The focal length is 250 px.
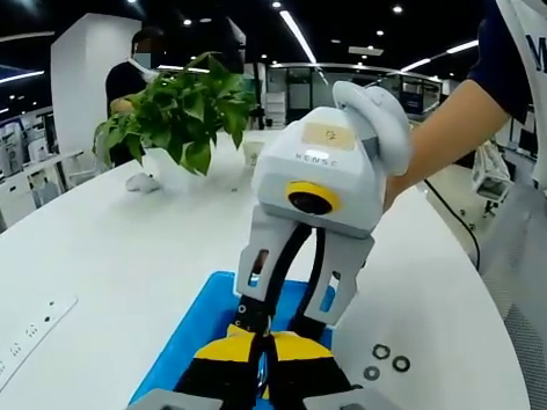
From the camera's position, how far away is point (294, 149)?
0.109 meters

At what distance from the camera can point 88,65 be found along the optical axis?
2.036 meters

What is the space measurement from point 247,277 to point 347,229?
2.84 inches

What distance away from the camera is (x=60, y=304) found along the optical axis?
0.734 ft

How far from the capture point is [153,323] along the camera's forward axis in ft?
0.734

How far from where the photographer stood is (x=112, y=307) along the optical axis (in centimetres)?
23.8

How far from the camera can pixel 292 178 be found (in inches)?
4.38

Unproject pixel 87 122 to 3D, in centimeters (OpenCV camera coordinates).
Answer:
(-235.3, -113.1, 234.2)

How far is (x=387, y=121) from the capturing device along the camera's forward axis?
10.8 centimetres

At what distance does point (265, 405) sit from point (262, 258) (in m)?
0.124

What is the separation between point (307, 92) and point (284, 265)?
19.953 ft

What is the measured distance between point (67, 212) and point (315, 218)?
71.4 centimetres

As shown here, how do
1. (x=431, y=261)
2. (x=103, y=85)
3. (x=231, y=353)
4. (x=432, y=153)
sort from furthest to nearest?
(x=103, y=85) → (x=431, y=261) → (x=432, y=153) → (x=231, y=353)

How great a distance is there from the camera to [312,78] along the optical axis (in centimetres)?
534.3

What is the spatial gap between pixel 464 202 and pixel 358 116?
3.256m

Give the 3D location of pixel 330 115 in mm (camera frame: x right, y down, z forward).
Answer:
(30, -47, 119)

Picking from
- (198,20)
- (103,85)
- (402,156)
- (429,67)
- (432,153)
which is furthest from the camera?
(429,67)

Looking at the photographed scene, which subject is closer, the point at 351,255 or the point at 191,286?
the point at 351,255

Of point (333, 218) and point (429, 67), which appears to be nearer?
point (333, 218)

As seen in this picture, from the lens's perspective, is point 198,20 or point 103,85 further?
point 198,20

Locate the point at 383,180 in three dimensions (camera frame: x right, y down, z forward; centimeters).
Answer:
(6.0, -1.5, 12.6)

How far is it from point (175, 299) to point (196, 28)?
4419mm

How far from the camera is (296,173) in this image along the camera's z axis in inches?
4.29
